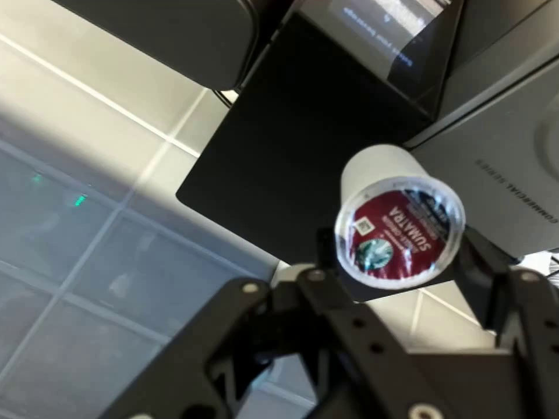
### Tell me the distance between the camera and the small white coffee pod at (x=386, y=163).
16.6 centimeters.

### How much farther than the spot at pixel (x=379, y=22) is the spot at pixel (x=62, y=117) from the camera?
28.2 centimeters.

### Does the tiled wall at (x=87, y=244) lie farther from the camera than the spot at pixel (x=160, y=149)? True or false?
False.

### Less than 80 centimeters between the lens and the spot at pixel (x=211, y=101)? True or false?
True.

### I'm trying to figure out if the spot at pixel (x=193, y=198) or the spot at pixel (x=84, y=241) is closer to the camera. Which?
The spot at pixel (x=193, y=198).

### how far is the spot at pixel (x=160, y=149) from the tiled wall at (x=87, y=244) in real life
13.6 centimeters.

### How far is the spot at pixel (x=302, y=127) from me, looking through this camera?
23.2 centimeters.

